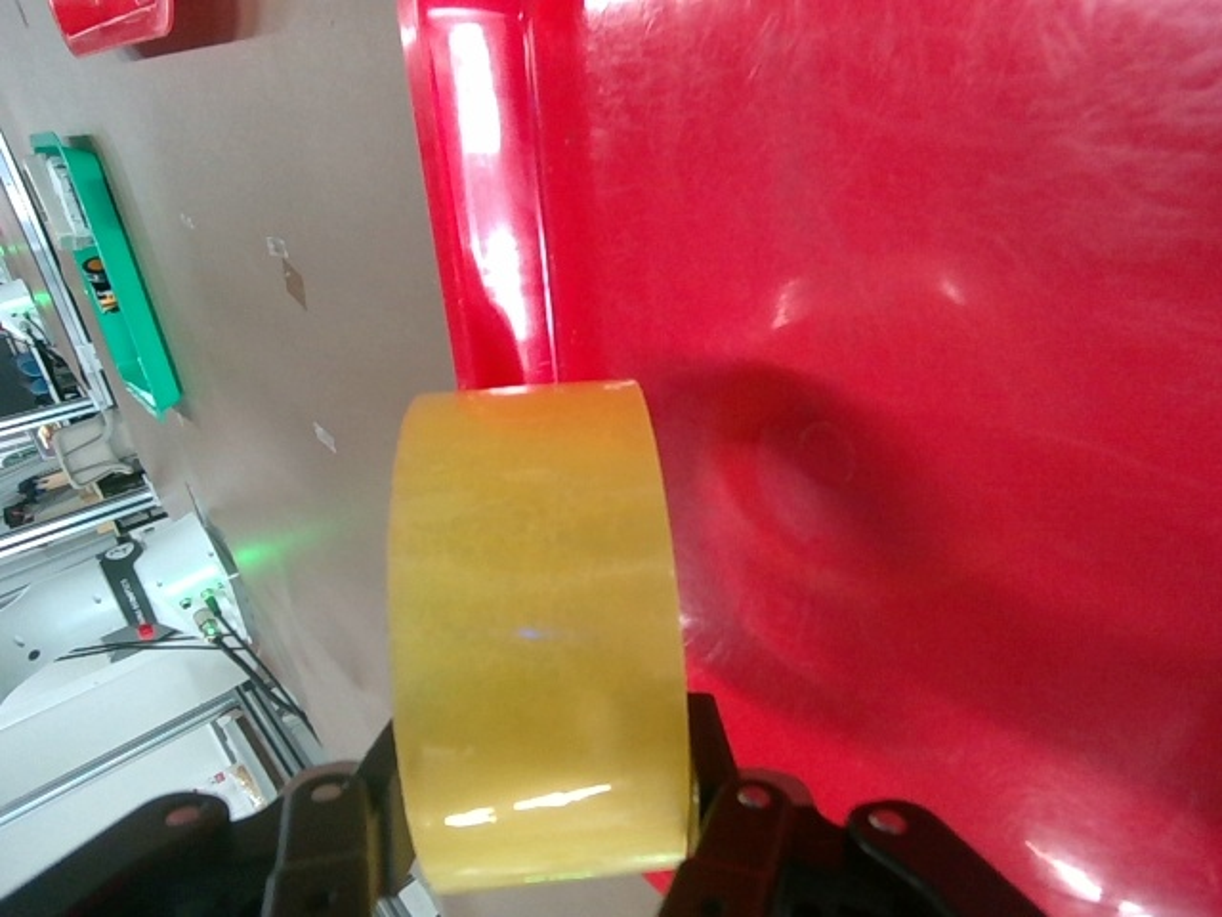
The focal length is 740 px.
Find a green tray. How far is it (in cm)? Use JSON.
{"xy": [134, 333], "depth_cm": 86.6}
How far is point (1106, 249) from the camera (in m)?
0.12
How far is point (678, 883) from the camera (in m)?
0.09
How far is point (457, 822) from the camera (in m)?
0.12
